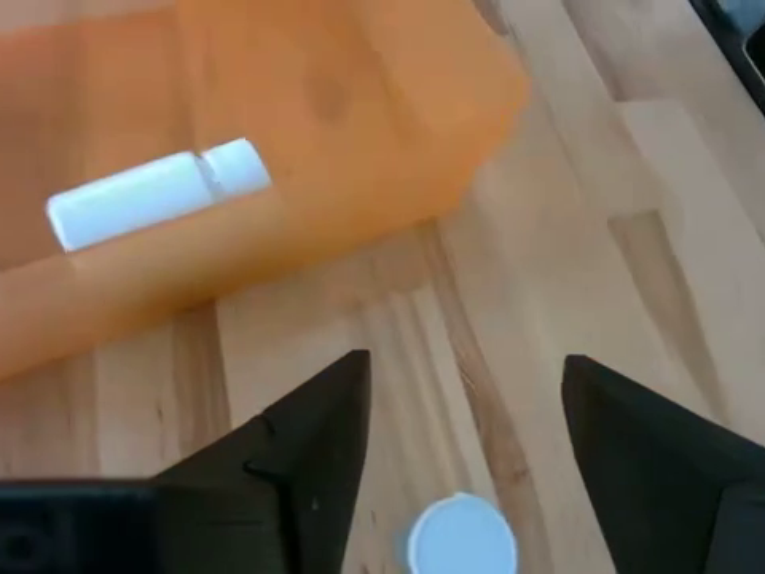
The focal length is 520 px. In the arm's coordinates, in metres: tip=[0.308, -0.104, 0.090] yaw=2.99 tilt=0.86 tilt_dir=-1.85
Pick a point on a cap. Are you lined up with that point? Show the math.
Cap: pixel (461, 534)
Where the gripper would land, going straight down: (419, 465)
Gap right in the picture ~ 0.003 m
Gap up in the picture ~ -0.027 m
Picture right, in the arm's axes = (cos(yaw), sin(yaw)) = (cos(2.99), sin(2.99)) = (-0.989, 0.151)
Picture up, in the arm's axes = (-sin(yaw), cos(yaw)) = (-0.151, -0.989)
Move = gap right * picture right + gap up * picture up = 0.003 * (-0.989, 0.151) + (-0.027) * (-0.151, -0.989) = (0.001, 0.027) m
New position = tip + move = (0.308, -0.104) + (0.001, 0.027) = (0.309, -0.077) m
Length of the move = sqrt(0.001**2 + 0.027**2) = 0.027 m
Lined up (within 0.02 m)? 0.027 >= 0.02, so no
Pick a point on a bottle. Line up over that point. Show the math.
Bottle: pixel (166, 188)
Where the gripper would land, going straight down: (419, 465)
Gap right in the picture ~ -0.094 m
Gap up in the picture ~ 0.080 m
Picture right, in the arm's axes = (cos(yaw), sin(yaw)) = (cos(2.99), sin(2.99)) = (-0.989, 0.151)
Picture up, in the arm's axes = (-sin(yaw), cos(yaw)) = (-0.151, -0.989)
Move = gap right * picture right + gap up * picture up = -0.094 * (-0.989, 0.151) + 0.080 * (-0.151, -0.989) = (0.081, -0.093) m
New position = tip + move = (0.308, -0.104) + (0.081, -0.093) = (0.389, -0.197) m
Length of the move = sqrt(0.081**2 + (-0.093)**2) = 0.123 m
Lined up to begin with (within 0.02 m)? 0.123 >= 0.02, so no
